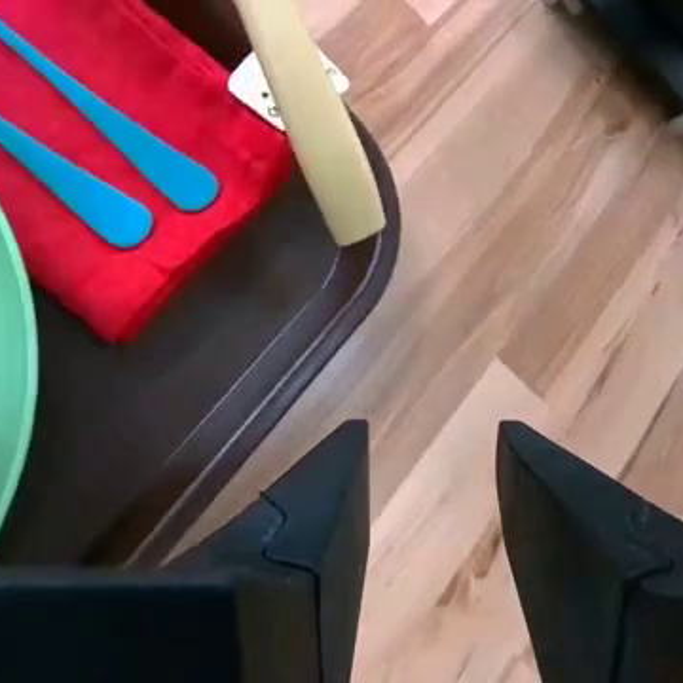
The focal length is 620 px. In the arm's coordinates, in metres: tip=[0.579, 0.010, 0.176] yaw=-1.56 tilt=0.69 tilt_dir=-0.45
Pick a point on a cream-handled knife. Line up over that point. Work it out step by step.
Cream-handled knife: at (313, 114)
Where the gripper would land: (278, 488)
Error right in the image ≈ -0.015 m (as if seen from straight overhead; perspective puts the point's pixel right of the landing spot)
Error up in the image ≈ 0.096 m
Image right, in the arm's axes = (cos(yaw), sin(yaw)) = (cos(-1.56), sin(-1.56)) = (0.011, -1.000)
Image up, in the arm's axes = (-sin(yaw), cos(yaw)) = (1.000, 0.011)
Move = error right × image right + error up × image up = -0.015 × (0.011, -1.000) + 0.096 × (1.000, 0.011) = (0.096, 0.016) m
New position = tip + move = (0.579, 0.010) + (0.096, 0.016) = (0.675, 0.026) m
Length of the move = √(0.096² + 0.016²) = 0.097 m
Lined up already (within 0.02 m)? 0.097 ≥ 0.02, so no
